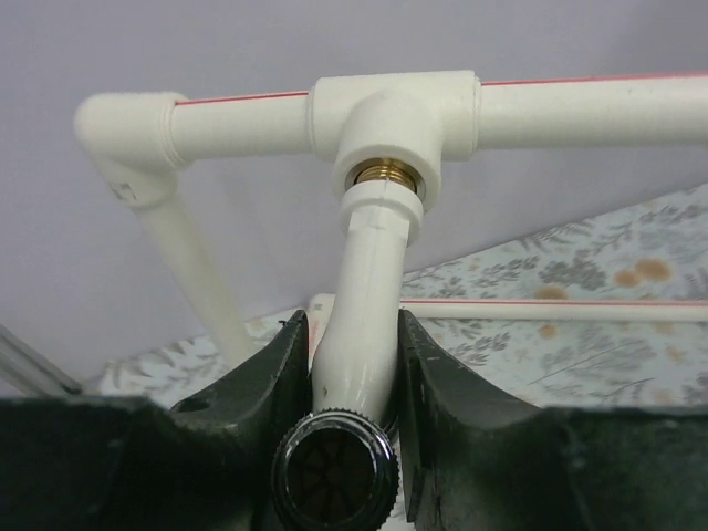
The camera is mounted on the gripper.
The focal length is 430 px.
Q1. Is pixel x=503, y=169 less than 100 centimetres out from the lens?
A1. yes

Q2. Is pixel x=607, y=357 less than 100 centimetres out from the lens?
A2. yes

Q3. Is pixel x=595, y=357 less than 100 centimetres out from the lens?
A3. yes

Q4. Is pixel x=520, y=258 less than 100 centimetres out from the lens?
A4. yes

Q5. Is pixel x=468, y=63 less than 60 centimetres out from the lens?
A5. yes

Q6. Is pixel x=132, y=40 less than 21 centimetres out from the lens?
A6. no

